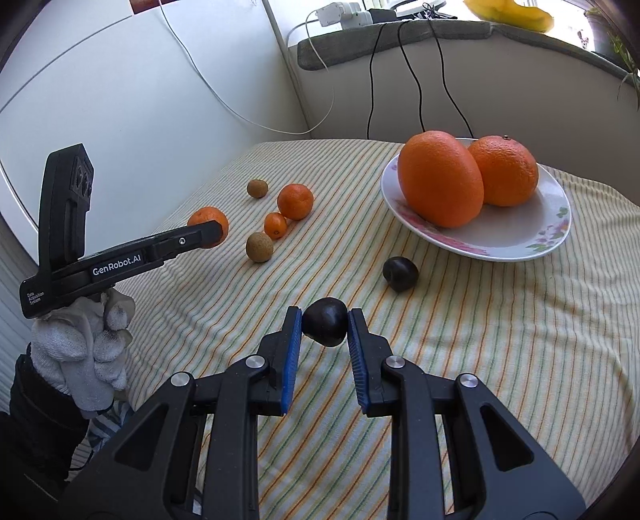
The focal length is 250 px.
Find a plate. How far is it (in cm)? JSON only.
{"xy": [519, 239], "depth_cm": 14.0}
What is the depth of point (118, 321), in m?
0.134
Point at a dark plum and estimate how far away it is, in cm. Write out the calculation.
Pixel: (325, 321)
Edge pixels: (325, 297), (325, 346)
Size in pixels = 346 - 297 = 49 px
Actual size: about 2.4 cm
Distance from the camera = focal length * actual size / size in pixels = 250 * 2.4 / 49 = 12.2 cm
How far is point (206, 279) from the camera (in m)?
0.224
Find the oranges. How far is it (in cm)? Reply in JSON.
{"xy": [440, 179], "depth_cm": 14.5}
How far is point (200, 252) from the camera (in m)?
0.258
